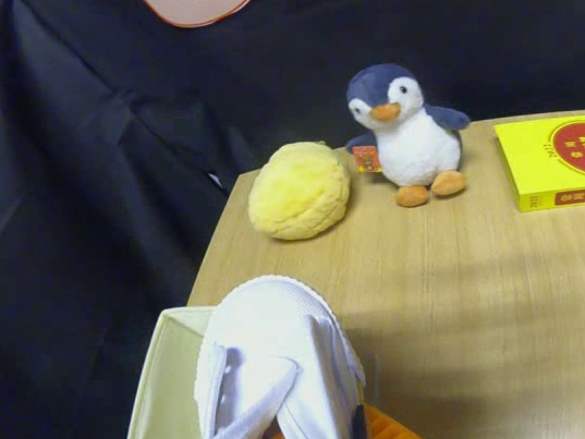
the open cream storage box near (168,401) camera range: 32.7cm
farther of the yellow plush ball near (300,190) and point (276,49): point (276,49)
the wooden table near (527,304) depth: 32.5cm
straight-line distance the open cream storage box near (168,401) to point (276,49): 74.4cm
range the penguin toy near (406,135) to the yellow plush ball near (300,190): 17.1cm
nearer the camera, point (199,239) or point (497,242): point (497,242)
